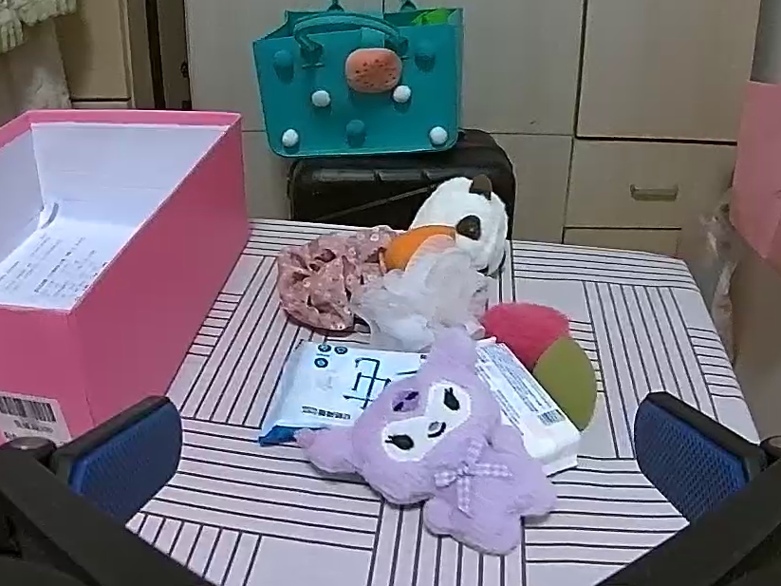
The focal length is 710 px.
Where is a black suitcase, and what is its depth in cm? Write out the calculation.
Pixel: (398, 178)
Opposite edges: (287, 199), (513, 168)
Size in pixels = sqrt((513 - 287)^2 + (199 - 168)^2) = 228 px
Physical size: about 35.9 cm
Depth = focal length * physical size / size in pixels = 710 * 35.9 / 228 = 111.8 cm
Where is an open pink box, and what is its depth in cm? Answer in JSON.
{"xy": [37, 344], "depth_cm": 29.6}
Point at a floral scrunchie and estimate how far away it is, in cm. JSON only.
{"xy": [322, 277], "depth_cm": 46.7}
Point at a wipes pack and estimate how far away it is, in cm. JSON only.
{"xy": [336, 382], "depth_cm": 39.7}
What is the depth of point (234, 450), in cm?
37.2
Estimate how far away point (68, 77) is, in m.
1.339
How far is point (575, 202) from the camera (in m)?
1.354
